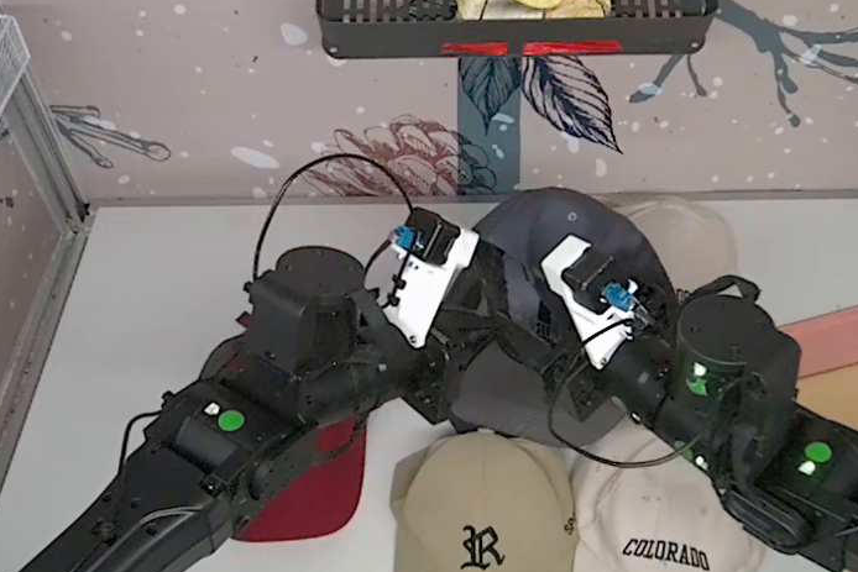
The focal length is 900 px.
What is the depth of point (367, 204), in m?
1.256
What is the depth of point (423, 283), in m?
0.627
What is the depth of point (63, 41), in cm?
109.3
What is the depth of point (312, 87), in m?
1.158
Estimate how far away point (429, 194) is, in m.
1.269
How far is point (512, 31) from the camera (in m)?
0.910
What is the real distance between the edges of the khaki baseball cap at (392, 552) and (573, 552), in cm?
17.8
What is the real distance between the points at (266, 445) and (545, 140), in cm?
78.6
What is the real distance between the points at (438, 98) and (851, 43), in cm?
52.4
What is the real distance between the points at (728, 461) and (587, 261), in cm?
15.0
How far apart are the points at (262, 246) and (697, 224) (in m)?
0.683
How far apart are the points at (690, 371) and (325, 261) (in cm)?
23.8
